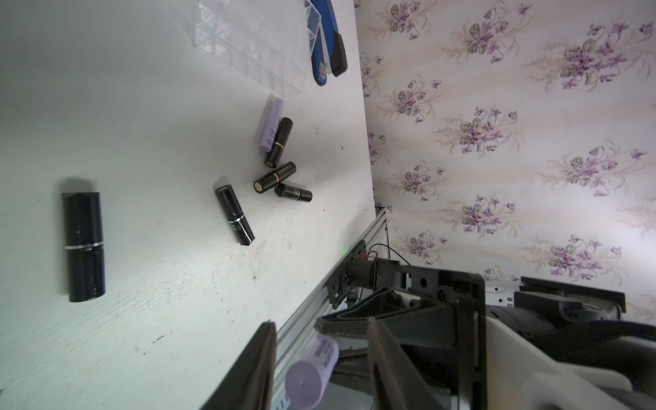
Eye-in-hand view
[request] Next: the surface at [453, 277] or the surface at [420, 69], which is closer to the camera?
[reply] The surface at [453, 277].
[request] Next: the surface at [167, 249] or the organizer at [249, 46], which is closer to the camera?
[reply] The surface at [167, 249].
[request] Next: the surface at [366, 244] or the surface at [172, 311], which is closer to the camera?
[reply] The surface at [172, 311].
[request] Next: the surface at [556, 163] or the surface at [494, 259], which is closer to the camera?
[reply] The surface at [556, 163].
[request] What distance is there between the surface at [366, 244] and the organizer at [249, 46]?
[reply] 53.3cm.
